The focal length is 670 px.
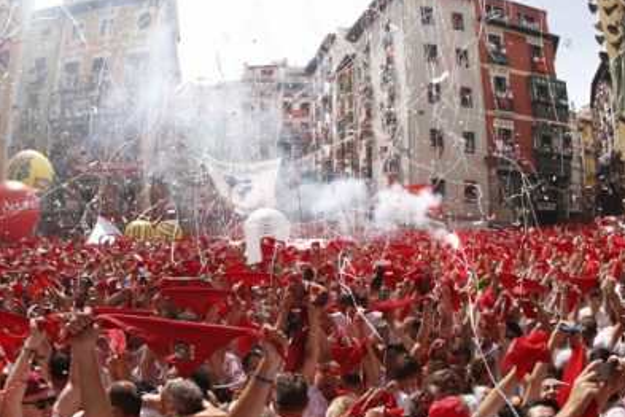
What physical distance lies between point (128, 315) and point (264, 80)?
31993 millimetres

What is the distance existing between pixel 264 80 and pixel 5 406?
32980mm

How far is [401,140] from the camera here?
3416cm

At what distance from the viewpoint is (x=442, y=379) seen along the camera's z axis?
14.2 feet

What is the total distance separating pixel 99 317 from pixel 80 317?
1.61m

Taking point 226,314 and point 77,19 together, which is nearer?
point 226,314

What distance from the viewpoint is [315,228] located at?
90.5ft

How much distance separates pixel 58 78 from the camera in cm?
3382

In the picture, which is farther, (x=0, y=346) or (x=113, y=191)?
(x=113, y=191)

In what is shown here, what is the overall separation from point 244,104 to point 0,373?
34.3 m

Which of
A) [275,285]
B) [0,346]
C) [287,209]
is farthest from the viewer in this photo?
[287,209]

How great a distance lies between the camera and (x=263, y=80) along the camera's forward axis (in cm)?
3460

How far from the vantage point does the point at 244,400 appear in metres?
2.79

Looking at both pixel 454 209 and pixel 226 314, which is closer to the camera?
pixel 226 314

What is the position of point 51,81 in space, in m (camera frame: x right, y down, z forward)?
(-13.19, -6.39, 33.22)

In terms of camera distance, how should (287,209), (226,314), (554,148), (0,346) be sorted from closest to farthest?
(0,346), (226,314), (287,209), (554,148)

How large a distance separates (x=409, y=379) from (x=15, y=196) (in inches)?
552

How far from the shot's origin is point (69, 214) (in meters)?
29.5

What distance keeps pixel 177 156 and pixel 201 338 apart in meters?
33.9

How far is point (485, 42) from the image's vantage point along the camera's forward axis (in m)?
36.3

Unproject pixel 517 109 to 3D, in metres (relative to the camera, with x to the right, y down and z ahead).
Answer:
(11.37, -5.53, 37.90)

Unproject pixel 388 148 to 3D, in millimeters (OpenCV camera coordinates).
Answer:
(3971, -3130, 35387)

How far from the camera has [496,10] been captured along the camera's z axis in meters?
37.8
